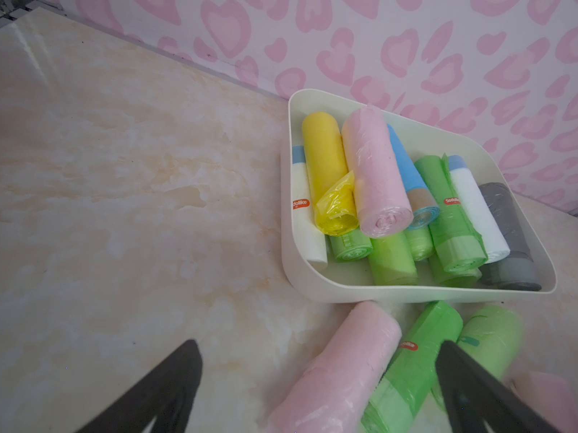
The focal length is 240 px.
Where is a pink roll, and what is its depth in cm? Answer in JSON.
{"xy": [384, 212], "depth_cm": 20.9}
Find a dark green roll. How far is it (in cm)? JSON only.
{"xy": [457, 239], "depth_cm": 27.6}
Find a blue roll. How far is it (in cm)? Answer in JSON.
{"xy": [425, 208], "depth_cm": 27.3}
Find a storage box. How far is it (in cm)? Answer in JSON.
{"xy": [324, 289], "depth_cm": 21.6}
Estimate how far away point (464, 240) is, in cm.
27.3
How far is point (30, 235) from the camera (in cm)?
20.5
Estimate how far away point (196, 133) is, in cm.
31.9
